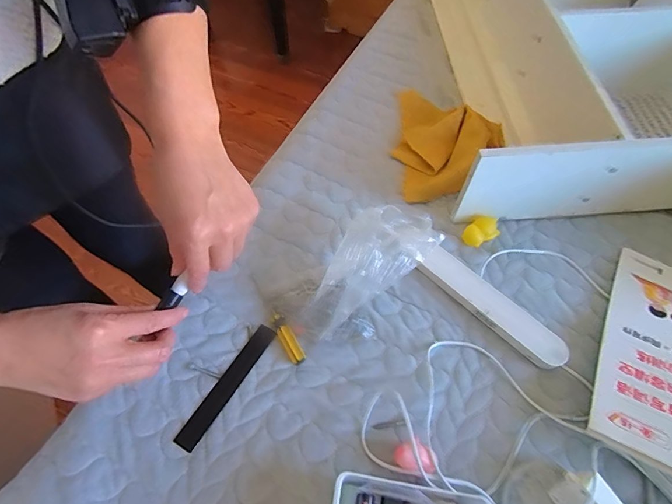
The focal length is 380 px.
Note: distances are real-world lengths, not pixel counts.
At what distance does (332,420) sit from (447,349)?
0.171 metres

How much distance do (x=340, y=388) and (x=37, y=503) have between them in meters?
0.320

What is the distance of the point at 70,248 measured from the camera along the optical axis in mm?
551

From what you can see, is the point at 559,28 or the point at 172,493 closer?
the point at 172,493

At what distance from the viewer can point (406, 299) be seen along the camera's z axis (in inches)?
20.36

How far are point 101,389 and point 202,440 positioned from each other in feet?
0.524

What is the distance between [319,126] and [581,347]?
0.514 meters

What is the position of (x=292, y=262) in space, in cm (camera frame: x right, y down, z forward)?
(-6.0, 1.4, 53.6)

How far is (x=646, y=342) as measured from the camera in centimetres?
46.3

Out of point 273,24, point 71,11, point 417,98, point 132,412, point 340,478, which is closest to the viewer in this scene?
point 71,11

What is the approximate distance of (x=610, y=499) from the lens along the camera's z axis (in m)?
0.360

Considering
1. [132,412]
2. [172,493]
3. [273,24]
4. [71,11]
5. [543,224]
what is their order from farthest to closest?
1. [273,24]
2. [543,224]
3. [132,412]
4. [172,493]
5. [71,11]

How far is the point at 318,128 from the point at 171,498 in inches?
21.76

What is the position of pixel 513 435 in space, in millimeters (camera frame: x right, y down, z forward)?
(203, 209, 431)

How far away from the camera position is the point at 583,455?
41.7 cm

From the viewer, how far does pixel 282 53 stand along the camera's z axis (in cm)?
138.2

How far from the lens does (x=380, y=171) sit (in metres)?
0.622

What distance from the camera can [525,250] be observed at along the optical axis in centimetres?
54.4

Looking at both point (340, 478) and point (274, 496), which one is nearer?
point (340, 478)

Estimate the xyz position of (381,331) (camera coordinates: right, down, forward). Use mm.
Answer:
(59, 103, 493)

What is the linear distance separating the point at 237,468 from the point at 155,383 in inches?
5.40

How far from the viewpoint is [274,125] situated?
4.227ft

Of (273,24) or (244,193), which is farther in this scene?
(273,24)
